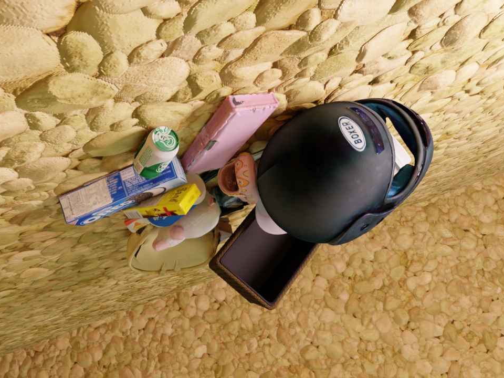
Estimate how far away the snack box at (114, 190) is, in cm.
87.0
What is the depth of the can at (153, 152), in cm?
76.9
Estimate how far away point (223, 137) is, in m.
0.807
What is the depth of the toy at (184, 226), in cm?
109.4
